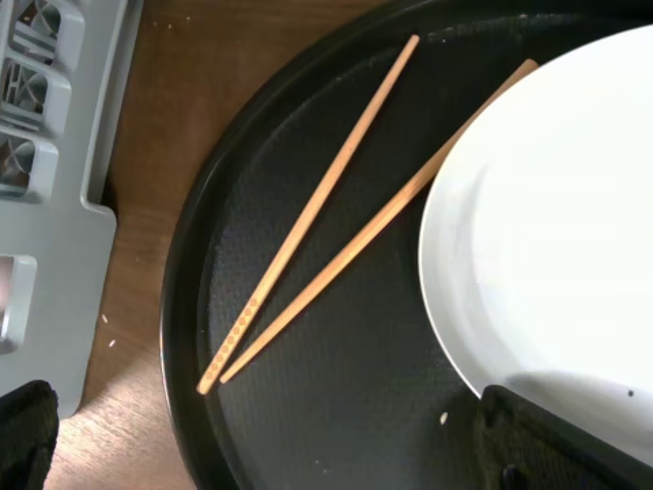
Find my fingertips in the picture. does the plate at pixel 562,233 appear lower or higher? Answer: In the picture, the plate at pixel 562,233 appears higher than the fingertips.
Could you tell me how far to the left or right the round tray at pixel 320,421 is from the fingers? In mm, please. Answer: Should be 32 mm right.
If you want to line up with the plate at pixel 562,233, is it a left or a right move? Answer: I'm going with right.
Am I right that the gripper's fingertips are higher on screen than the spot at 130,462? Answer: Yep.
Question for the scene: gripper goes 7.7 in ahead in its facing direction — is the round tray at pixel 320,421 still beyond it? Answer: Nope
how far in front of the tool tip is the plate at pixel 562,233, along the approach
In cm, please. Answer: 11.8 cm from the fingertips.
